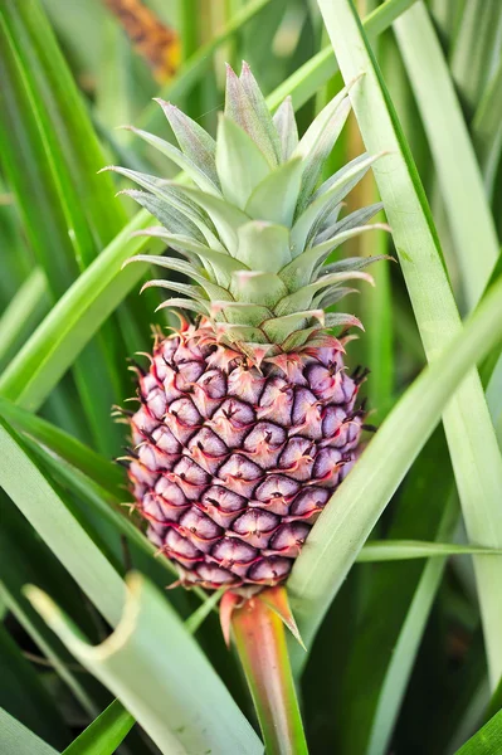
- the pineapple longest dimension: 24.0 cm
